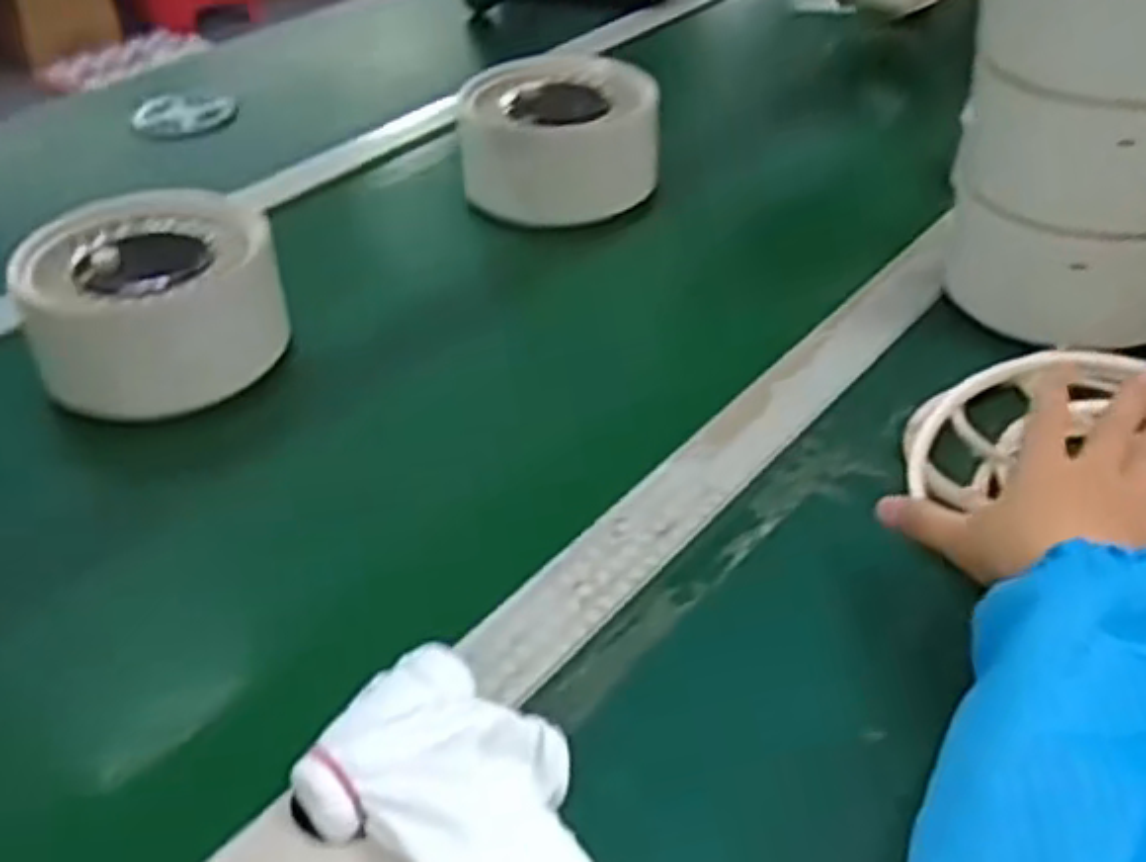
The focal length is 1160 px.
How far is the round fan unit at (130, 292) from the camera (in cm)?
68.1
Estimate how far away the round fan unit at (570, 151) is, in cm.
86.5
